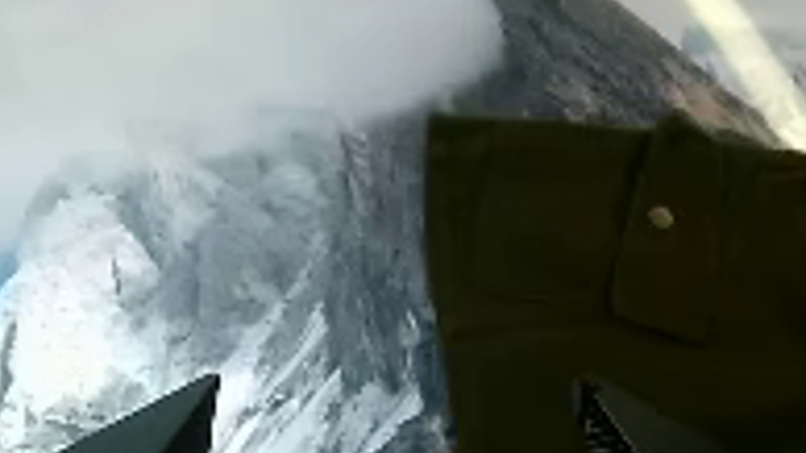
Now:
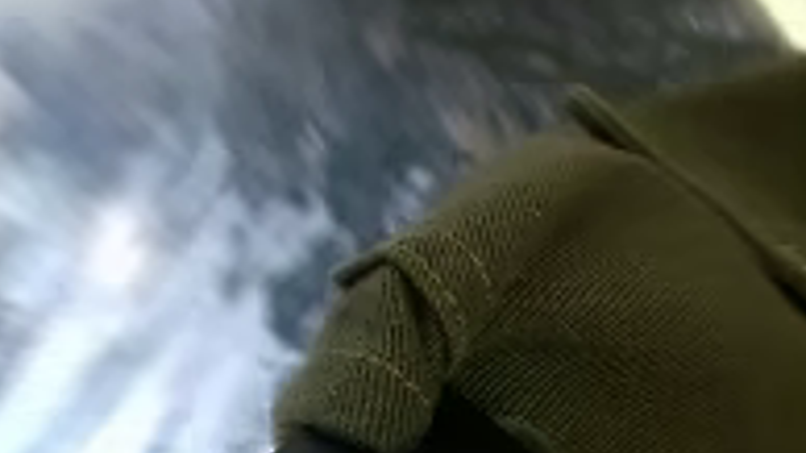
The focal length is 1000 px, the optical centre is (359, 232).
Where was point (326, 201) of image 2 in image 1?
[425, 399]
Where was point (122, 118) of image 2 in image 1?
[238, 295]
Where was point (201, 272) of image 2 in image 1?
out of view
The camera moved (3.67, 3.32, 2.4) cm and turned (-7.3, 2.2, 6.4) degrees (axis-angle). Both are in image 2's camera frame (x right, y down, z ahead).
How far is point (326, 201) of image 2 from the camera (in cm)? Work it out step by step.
In image 1: (425, 399)
Lens distortion: small
Corrected for the turn = (425, 399) rotated by (7.3, -2.2, -6.4) degrees = (397, 264)
Disparity in x = 397 - 326 = 71 px
Pixels from centre = 397 - 359 = 38 px
Depth = (focal length * move right - pixels from centre * move ahead) / disparity = (1000 * 3.67 - 38 * 2.4) / 71 = (3670 - 91.2) / 71 = 3578.8 / 71 = 50.4 cm
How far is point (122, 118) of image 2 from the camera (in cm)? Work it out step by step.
In image 1: (238, 295)
Lens distortion: small
Corrected for the turn = (238, 295) rotated by (7.3, -2.2, -6.4) degrees = (200, 183)
Disparity in x = 200 - 122 = 78 px
Pixels from centre = 200 - 359 = -159 px
Depth = (focal length * move right - pixels from centre * move ahead) / disparity = (1000 * 3.67 - (-159) * 2.4) / 78 = (3670 - (-381.6)) / 78 = 4051.6 / 78 = 51.9 cm
